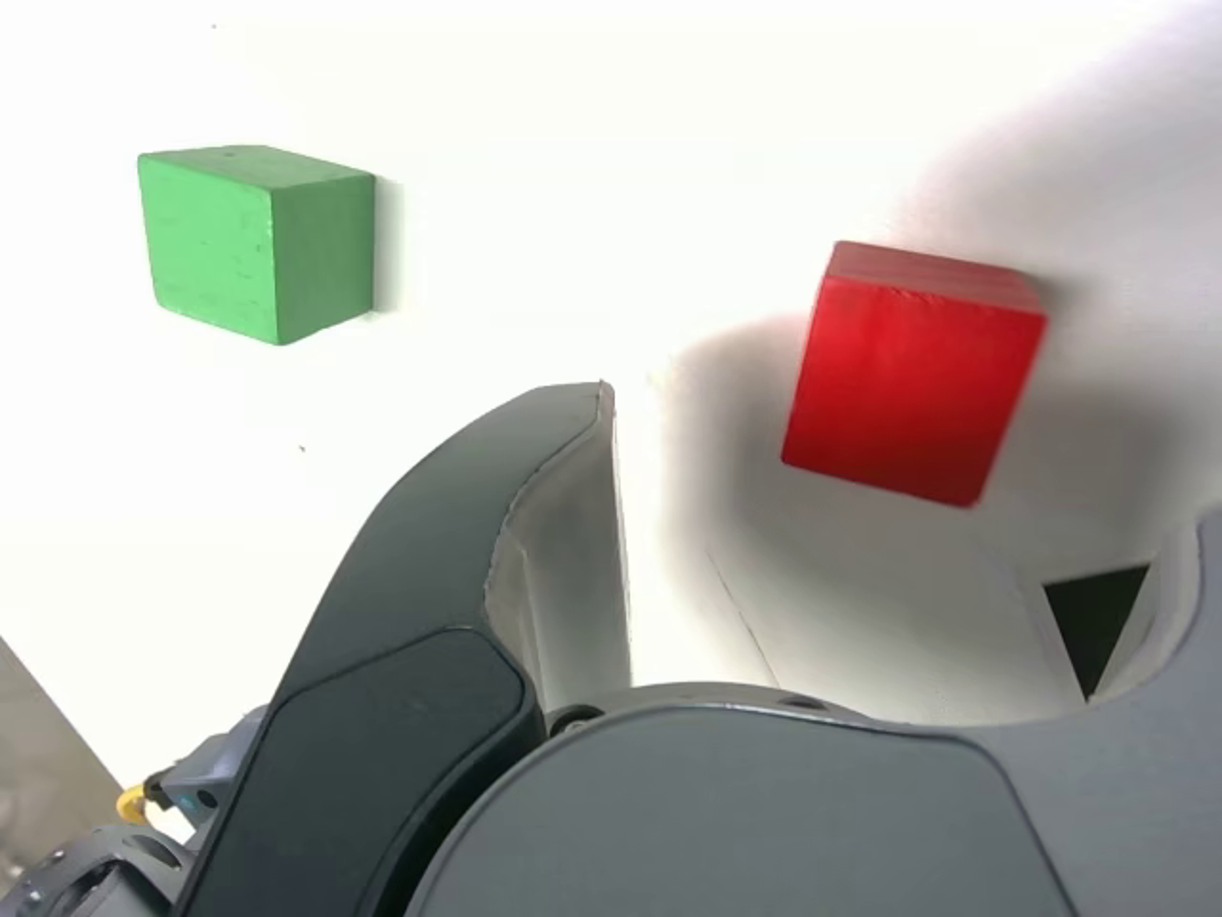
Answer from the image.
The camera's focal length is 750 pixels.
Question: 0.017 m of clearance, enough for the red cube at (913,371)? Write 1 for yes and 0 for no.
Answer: 0

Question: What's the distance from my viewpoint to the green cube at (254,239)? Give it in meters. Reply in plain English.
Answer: The camera is separated from the green cube at (254,239) by 0.178 m.

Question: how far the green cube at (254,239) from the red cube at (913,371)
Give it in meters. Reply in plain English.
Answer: The vector from the green cube at (254,239) to the red cube at (913,371) has a length of 0.152 m.

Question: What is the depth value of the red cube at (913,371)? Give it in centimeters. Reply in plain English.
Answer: The red cube at (913,371) appears at a camera distance of 13.9 cm.

